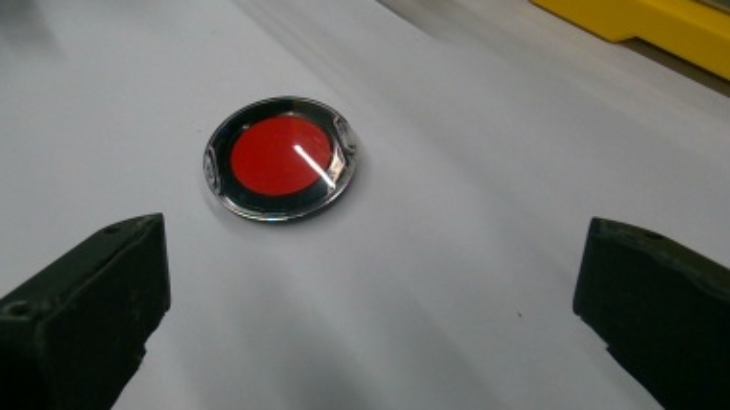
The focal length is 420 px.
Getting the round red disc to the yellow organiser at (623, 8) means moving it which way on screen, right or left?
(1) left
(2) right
(2)
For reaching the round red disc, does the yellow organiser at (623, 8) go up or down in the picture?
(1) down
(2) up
(1)
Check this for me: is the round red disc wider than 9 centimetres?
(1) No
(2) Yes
(1)
